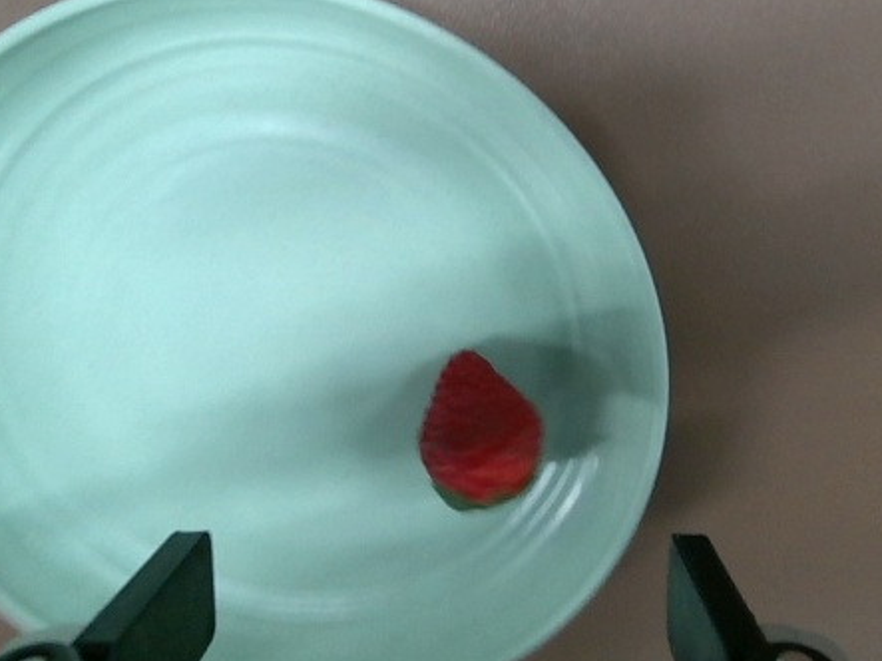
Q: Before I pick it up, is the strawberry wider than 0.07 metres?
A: No
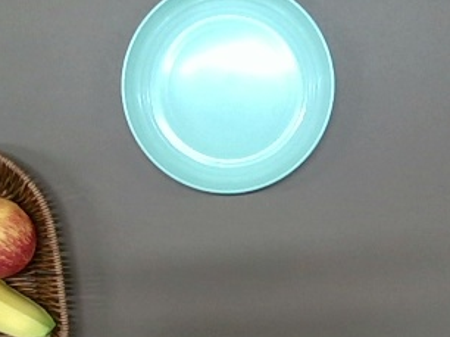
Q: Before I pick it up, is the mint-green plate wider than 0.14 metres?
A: Yes
